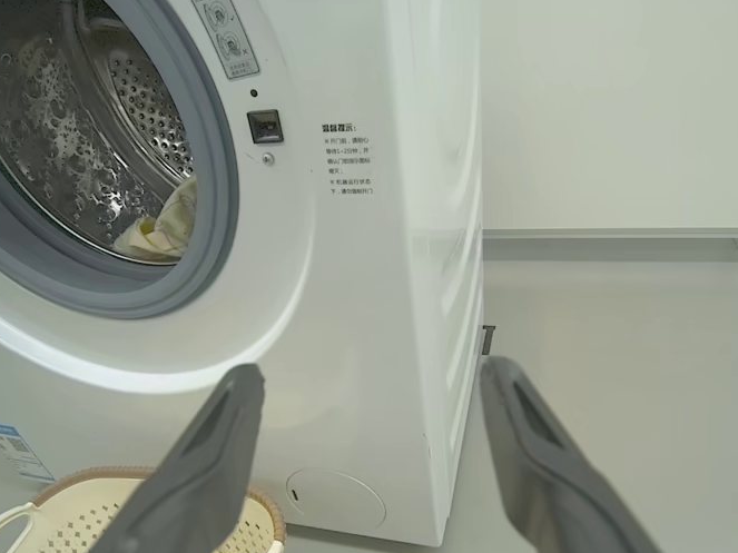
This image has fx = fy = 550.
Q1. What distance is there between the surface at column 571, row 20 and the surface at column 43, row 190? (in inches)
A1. Approximately 29.9 in.

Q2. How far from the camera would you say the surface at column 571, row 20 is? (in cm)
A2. Maybe 84.8 cm.

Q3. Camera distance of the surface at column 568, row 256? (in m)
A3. The surface at column 568, row 256 sits about 1.100 m away.

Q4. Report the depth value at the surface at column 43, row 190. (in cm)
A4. That's 59.4 cm.

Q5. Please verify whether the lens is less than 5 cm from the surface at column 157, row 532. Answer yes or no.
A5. no

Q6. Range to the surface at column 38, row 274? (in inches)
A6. The depth is 20.7 in.

